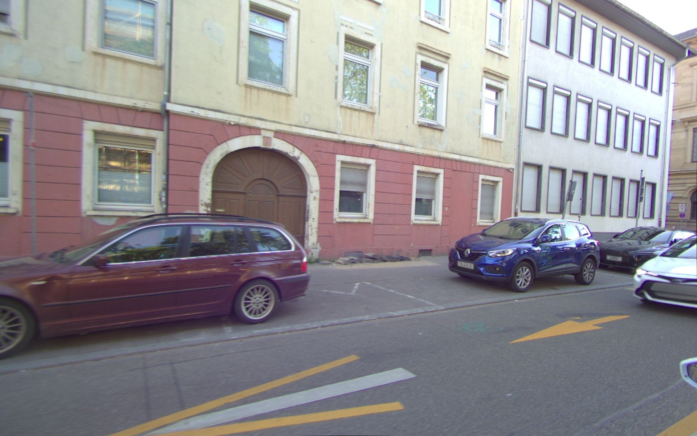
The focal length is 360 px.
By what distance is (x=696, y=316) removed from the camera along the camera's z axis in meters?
6.00

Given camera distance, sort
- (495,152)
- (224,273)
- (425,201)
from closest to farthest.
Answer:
(224,273) → (425,201) → (495,152)

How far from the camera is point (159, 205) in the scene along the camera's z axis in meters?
8.22

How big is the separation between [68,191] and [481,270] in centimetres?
885

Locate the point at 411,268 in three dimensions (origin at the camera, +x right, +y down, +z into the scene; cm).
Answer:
(164, 125, 981)

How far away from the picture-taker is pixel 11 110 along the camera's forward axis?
22.3 ft

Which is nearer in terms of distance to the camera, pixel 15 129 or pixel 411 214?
pixel 15 129

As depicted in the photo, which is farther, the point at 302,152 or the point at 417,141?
the point at 417,141

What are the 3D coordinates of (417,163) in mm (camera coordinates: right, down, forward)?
(2259, -1861, 12148)

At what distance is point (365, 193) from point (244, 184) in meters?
3.77

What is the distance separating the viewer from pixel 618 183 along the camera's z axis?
19.4m

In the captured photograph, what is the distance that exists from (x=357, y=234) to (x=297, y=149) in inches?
121

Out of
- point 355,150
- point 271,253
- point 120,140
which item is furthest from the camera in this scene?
point 355,150

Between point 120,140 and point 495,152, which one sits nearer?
point 120,140

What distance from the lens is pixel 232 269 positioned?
15.8ft

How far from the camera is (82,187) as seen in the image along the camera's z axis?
7.45 m

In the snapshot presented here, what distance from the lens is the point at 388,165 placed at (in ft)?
37.6

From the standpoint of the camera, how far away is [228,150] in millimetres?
8935

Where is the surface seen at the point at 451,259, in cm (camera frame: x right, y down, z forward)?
(241, 90, 855)

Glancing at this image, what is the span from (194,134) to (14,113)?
316 cm

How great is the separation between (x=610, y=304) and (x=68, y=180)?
11.0 meters

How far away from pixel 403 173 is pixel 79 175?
859 cm

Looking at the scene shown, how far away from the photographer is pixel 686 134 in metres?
30.2
